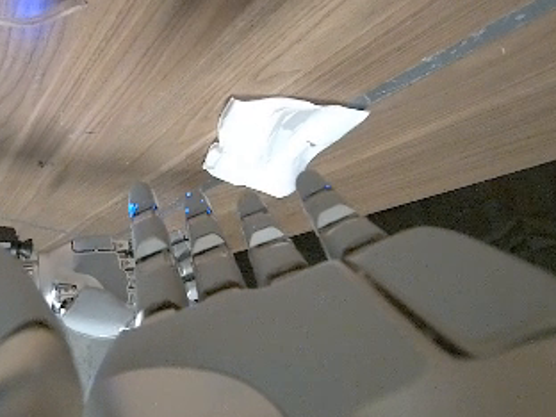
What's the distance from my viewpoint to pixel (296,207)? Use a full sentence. In this image, the depth of pixel (296,207) is roughly 65.0 centimetres.
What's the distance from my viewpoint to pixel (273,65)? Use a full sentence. Pixel (273,65) appears at a camera distance of 34.9 centimetres.
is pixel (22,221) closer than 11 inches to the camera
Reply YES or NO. NO
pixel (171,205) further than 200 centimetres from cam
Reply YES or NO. NO
